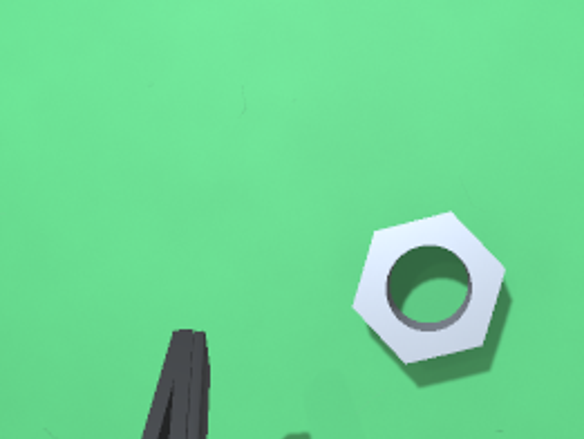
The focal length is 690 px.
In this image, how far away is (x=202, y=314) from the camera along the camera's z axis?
188mm

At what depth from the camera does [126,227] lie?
0.193 metres

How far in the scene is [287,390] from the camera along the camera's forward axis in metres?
0.182

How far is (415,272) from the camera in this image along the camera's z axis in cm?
17.7

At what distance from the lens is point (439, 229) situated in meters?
0.159

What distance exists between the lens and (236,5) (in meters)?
0.188

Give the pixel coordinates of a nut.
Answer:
[441, 337]
